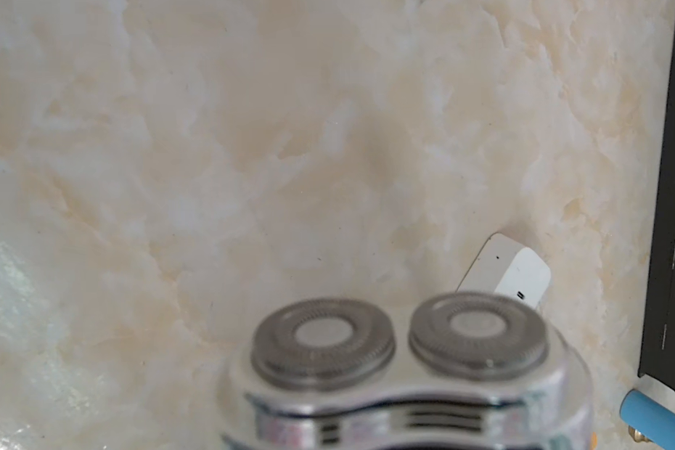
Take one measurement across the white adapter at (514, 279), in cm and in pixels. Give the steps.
Physical span ≈ 4.6 cm
Edge pixels: (475, 259), (544, 294)
Span in the image = √((544 − 475)² + (294 − 259)²) = 77 px
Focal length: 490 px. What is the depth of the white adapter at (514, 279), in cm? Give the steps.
Distance from the camera = focal length × physical span ÷ span in the image = 490 × 4.6 ÷ 77 = 29.3 cm
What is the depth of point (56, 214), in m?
0.173
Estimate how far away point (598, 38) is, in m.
0.310
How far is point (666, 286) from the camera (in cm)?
40.2
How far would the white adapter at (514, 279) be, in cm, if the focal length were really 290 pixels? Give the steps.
Distance from the camera = focal length × physical span ÷ span in the image = 290 × 4.6 ÷ 77 = 17.3 cm
